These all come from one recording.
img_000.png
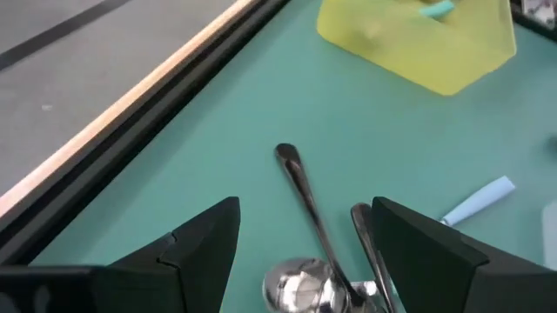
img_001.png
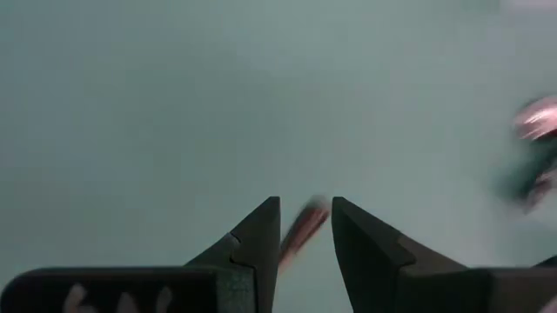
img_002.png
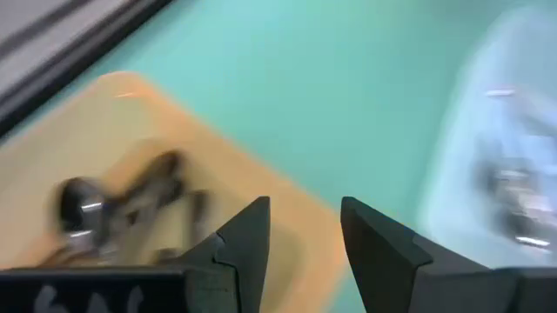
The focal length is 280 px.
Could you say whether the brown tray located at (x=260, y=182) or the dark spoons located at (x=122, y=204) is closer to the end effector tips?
brown tray
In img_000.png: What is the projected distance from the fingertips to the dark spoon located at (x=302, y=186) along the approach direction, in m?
0.083
